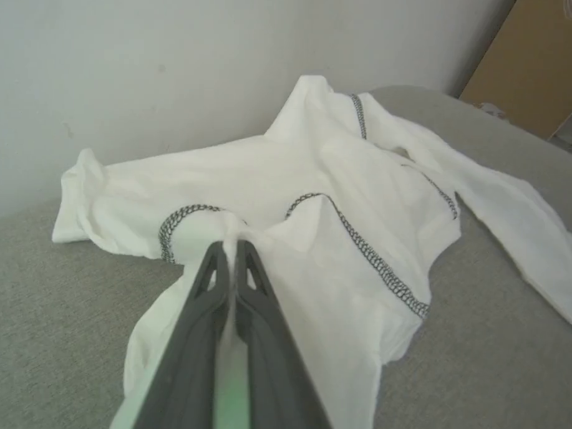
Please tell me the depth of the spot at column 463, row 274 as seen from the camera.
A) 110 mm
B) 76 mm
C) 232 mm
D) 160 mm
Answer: C
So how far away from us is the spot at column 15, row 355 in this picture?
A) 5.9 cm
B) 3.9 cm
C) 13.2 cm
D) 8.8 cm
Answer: C
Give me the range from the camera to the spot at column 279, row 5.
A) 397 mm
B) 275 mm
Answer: A
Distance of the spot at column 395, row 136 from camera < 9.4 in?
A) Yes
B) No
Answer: B
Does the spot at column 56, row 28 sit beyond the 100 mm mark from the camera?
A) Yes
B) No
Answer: A
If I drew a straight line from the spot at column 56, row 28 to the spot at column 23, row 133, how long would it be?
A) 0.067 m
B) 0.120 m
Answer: B
